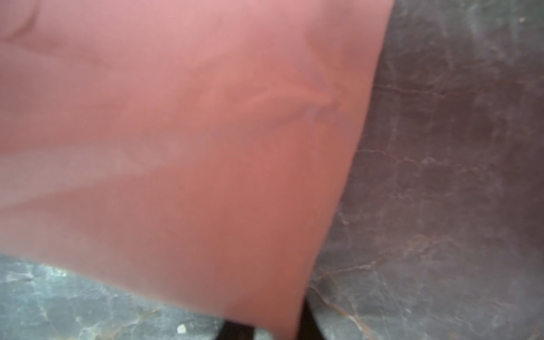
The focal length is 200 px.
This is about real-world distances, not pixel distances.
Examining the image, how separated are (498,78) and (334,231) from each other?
0.362 feet

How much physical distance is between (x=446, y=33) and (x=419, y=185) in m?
0.07

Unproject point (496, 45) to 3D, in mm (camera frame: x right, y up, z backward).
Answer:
(111, 58, -99)

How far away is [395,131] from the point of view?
0.10m

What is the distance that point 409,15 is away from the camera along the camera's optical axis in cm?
9.3

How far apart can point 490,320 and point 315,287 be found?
107mm

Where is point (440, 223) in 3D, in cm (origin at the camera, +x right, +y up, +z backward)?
(9.0, -2.7, -10.9)

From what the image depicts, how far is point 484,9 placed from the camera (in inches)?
3.79

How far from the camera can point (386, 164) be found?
0.333 ft

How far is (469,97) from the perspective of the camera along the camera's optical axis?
0.10 m

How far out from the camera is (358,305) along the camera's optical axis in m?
0.11

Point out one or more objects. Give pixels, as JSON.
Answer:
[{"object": "pink cloth", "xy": [202, 147]}]

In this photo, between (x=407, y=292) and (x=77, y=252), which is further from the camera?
(x=407, y=292)

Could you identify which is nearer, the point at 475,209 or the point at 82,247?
the point at 82,247

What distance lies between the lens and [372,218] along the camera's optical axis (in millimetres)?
104

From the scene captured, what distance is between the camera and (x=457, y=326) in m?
0.12

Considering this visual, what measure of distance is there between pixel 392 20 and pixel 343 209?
88 millimetres
